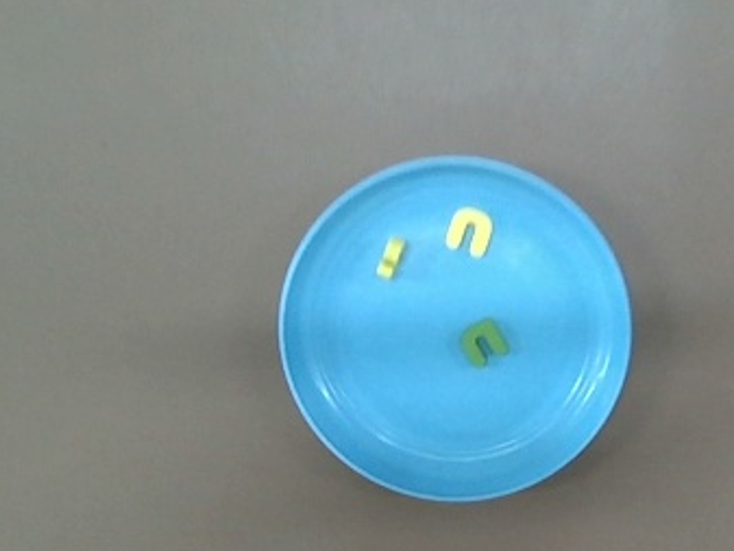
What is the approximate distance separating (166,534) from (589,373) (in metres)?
0.282

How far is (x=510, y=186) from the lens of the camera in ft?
1.515

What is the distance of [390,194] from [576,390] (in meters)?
0.154

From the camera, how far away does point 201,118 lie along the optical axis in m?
0.498

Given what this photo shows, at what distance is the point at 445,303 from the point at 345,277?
5.9 cm

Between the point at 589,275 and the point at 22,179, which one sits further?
the point at 22,179

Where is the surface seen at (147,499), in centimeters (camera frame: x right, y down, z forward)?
(-13.5, 14.0, 53.9)

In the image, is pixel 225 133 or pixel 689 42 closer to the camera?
pixel 689 42

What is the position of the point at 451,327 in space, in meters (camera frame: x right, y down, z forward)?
(0.050, 0.031, 0.490)

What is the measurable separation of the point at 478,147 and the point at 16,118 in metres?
0.258

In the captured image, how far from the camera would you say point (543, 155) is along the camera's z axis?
1.554ft

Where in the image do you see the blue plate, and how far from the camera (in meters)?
(547, 414), 0.485 meters

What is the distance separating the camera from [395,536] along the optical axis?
520mm

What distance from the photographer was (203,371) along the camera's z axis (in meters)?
0.521

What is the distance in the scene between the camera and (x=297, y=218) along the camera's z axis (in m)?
0.499

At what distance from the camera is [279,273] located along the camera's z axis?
0.505m

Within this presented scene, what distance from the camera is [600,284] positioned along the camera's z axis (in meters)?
0.462

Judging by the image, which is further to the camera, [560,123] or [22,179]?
[22,179]
